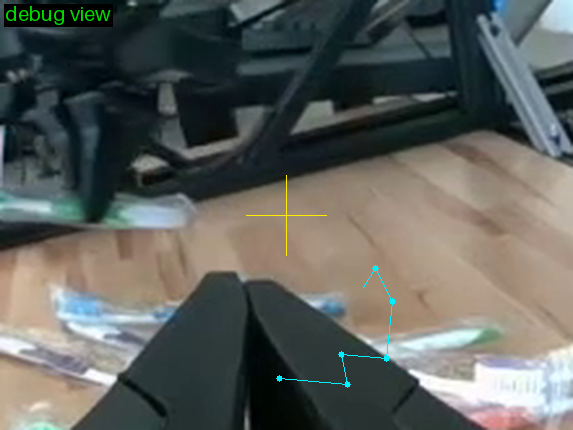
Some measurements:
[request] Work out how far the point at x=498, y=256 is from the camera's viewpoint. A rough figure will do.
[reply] About 55 centimeters
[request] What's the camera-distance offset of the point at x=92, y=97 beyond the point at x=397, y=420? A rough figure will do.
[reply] About 40 centimeters
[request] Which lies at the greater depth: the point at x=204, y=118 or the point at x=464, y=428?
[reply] The point at x=204, y=118
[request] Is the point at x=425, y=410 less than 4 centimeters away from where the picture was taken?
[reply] No
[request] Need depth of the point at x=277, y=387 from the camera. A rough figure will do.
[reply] About 9 centimeters
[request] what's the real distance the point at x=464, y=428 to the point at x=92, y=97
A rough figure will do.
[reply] About 43 centimeters
